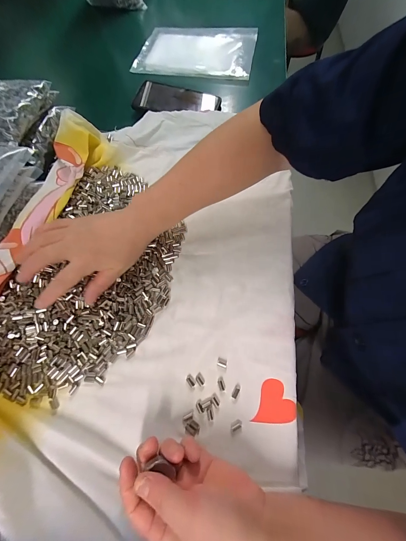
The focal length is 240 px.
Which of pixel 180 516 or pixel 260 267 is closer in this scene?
pixel 180 516

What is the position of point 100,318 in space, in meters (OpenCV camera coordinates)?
(-0.122, 0.056, 0.302)

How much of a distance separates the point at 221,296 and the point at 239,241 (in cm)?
8.7

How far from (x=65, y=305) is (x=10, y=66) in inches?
45.69

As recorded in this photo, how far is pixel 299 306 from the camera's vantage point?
482mm

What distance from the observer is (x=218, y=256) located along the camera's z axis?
340mm

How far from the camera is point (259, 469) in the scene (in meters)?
0.256

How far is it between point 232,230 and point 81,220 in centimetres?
19.8

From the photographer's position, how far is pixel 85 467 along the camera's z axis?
259 millimetres

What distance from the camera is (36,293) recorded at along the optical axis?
0.306 meters

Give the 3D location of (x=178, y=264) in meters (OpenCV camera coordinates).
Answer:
(-0.032, -0.010, 0.337)

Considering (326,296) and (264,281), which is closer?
(264,281)

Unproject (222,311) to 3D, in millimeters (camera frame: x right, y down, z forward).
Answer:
(25, 50, 311)

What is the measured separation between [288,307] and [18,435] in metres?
0.323

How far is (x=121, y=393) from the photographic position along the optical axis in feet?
0.946

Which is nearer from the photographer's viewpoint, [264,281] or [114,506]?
[114,506]

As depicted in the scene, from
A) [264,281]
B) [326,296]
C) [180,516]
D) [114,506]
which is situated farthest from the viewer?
[326,296]

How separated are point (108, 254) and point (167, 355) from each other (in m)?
0.137

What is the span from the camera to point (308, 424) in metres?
0.390

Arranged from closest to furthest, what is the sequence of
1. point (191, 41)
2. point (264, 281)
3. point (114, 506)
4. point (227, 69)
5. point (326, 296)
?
point (114, 506) < point (264, 281) < point (326, 296) < point (227, 69) < point (191, 41)

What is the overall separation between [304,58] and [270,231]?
1.266m

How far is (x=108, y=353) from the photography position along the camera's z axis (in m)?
0.300

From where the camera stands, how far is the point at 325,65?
0.211m
